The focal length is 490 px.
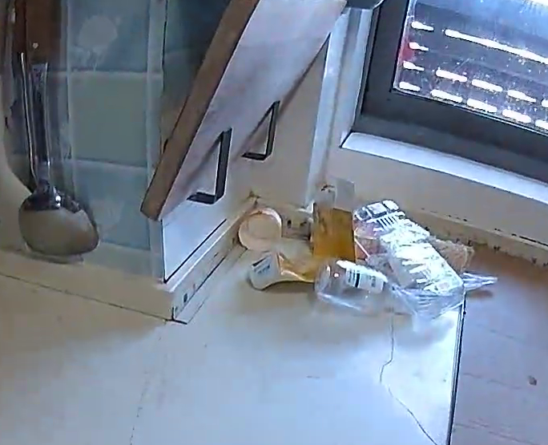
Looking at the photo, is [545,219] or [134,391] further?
[545,219]

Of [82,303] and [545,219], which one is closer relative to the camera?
[82,303]

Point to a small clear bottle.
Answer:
(352,282)

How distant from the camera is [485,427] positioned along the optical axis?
0.419 metres

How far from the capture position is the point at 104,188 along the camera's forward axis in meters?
0.510

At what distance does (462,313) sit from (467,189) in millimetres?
242

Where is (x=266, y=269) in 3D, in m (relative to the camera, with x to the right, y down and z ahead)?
(-0.009, 0.057, 0.596)

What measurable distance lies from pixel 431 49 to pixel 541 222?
0.368m

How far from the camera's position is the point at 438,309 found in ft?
1.929

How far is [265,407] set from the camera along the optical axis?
1.441 ft

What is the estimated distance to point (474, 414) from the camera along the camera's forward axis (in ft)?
1.428

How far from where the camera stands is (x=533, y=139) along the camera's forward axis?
0.814 meters

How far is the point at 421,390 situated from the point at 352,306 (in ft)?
0.498

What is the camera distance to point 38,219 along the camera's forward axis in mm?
511

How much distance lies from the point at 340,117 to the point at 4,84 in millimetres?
511

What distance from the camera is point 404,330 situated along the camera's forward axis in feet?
1.828

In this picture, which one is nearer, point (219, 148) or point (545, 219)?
point (219, 148)

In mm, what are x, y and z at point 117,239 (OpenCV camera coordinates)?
(-174, 13, 534)
